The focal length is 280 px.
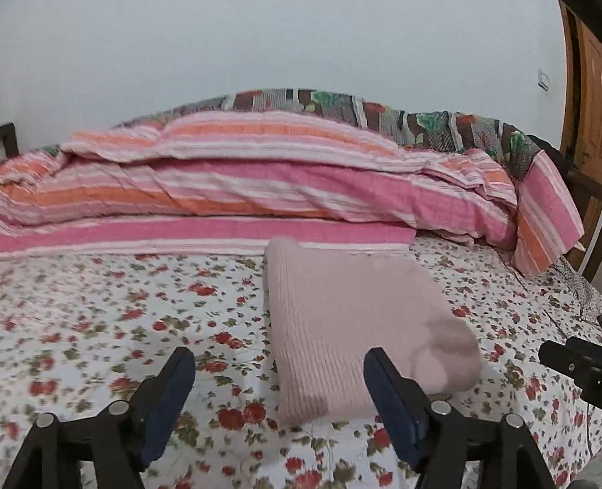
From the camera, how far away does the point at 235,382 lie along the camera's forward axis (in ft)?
0.754

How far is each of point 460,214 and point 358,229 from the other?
9.55 inches

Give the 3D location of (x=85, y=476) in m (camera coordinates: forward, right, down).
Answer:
(0.114, -0.176, 0.184)

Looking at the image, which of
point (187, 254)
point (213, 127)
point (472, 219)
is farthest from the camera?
point (472, 219)

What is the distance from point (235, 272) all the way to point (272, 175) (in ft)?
0.636

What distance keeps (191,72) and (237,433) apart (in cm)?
80.6

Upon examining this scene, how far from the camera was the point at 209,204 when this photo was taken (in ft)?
1.627

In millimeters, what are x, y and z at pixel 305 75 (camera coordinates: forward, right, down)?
(630, 20, -441)

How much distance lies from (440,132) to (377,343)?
2.028 ft

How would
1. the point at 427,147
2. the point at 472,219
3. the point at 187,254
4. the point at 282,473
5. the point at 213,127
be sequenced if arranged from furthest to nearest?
1. the point at 427,147
2. the point at 472,219
3. the point at 213,127
4. the point at 187,254
5. the point at 282,473

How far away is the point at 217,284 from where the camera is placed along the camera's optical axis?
0.376m

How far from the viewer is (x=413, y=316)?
282 millimetres

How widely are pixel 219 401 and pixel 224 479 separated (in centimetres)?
7.2

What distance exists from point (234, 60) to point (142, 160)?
0.392m

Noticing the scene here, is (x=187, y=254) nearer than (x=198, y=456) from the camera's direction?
No

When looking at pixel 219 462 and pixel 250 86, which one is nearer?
pixel 219 462

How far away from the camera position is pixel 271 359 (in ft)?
0.874

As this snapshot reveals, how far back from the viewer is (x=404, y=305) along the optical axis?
0.300 metres

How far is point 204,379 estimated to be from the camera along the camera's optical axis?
0.746ft

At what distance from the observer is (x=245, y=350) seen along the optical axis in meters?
0.272

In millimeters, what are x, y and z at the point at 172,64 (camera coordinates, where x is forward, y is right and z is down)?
(606, -340, -522)

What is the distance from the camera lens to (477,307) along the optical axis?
14.62 inches

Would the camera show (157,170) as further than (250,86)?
No
